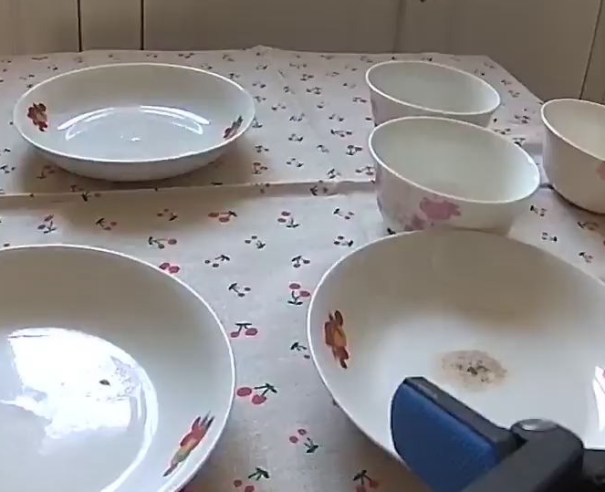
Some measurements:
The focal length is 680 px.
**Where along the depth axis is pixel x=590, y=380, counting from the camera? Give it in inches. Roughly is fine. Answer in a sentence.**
I'd estimate 13 inches.

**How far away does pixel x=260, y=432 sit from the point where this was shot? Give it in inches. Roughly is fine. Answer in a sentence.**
I'd say 11 inches.

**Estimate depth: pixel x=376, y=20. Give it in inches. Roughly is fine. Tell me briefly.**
Roughly 38 inches.

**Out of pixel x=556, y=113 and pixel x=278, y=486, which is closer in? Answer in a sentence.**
It's pixel x=278, y=486.

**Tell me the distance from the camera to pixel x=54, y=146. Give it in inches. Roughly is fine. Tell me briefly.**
Estimated at 19 inches.

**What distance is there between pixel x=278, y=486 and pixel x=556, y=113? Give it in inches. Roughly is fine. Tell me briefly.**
Best guess: 15 inches.

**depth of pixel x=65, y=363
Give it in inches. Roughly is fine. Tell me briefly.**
12 inches.

